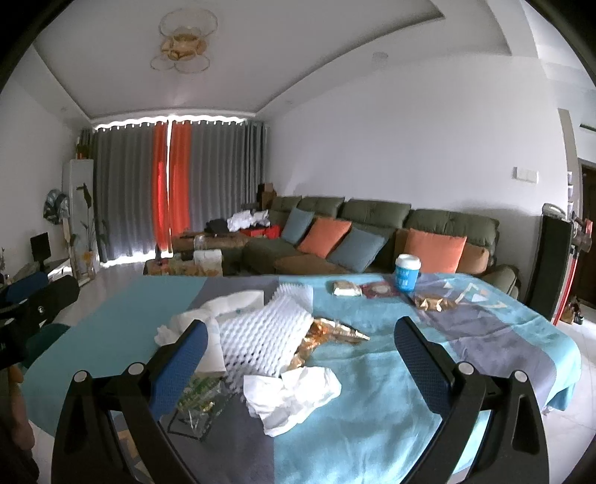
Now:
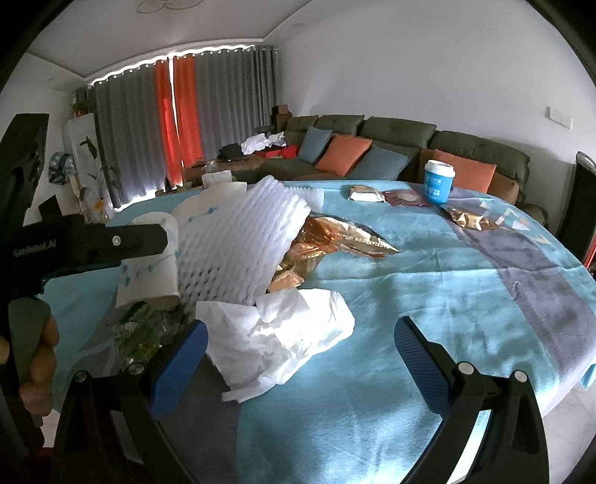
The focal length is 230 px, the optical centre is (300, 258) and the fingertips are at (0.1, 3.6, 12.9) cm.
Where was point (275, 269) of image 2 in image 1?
[292, 356]
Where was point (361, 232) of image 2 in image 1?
[343, 328]
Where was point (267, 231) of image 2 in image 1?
[287, 333]
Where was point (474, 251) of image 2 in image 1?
[432, 330]
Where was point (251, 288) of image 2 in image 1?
[278, 367]
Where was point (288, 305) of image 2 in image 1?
[301, 377]
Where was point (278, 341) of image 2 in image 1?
[294, 399]
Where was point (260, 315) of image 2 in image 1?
[283, 384]
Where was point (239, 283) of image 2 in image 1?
[269, 364]
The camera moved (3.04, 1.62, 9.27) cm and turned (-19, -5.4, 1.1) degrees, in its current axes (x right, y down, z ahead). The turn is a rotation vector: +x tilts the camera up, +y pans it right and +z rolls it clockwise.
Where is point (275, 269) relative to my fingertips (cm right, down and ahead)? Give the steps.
Match in image 1: (292, 356)
Lens distortion: small
With the camera's turn undone = (292, 356) rotated by (19, 5.4, -1.1) degrees = (315, 274)
Shift in x = 315 - 275 = 40 px
Pixels from centre = 315 - 300 = 15 px
Depth = (focal length * move right - pixels from centre * move ahead) / shift = (230 * 3.04 - 15 * 9.27) / 40 = (699.2 - 139.05) / 40 = 560.15 / 40 = 14.0 cm
Right of the camera = (x - centre x) * depth / focal length = (275 - 300) * 14.0 / 230 = -1.5 cm
Down from the camera = (y - centre y) * depth / focal length = (269 - 258) * 14.0 / 230 = 0.7 cm
Offset = (right, down, depth) - fingertips = (-1.5, 0.7, 14.0) - (0.1, 3.6, 12.9) = (-1.6, -2.9, 1.1) cm
Would closing now pinch that exact spot? no
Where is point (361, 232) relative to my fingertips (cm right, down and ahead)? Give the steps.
Match in image 1: (343, 328)
Lens distortion: too large to triangulate
Depth: about 20.1 cm
Right of the camera: about 5.5 cm
Down from the camera: about -2.3 cm
Offset = (right, down, depth) - fingertips = (5.5, -2.3, 20.1) - (0.1, 3.6, 12.9) = (5.4, -5.9, 7.2) cm
Would closing now pinch that exact spot? no
